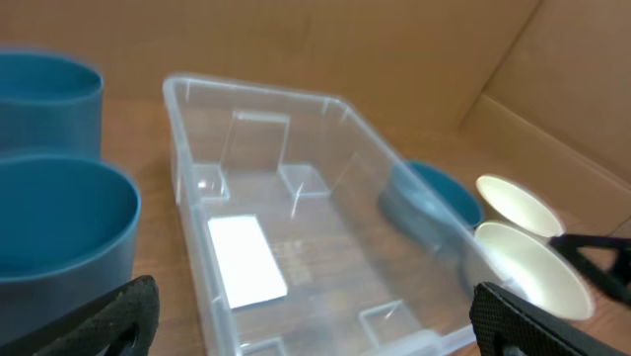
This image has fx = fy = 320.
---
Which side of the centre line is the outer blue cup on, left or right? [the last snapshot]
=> Left.
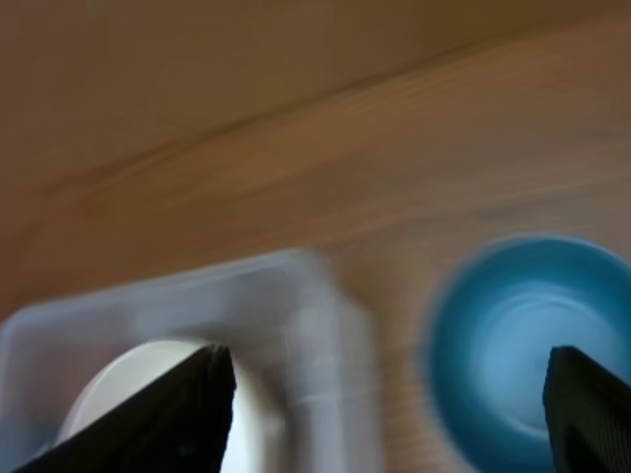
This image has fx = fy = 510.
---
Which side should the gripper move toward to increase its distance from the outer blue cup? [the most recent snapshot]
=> Left.
